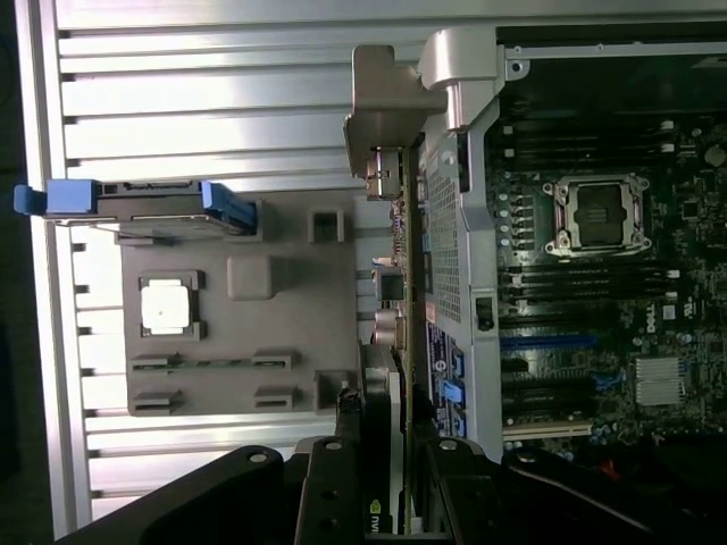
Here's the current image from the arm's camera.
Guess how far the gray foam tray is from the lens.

16.7 inches

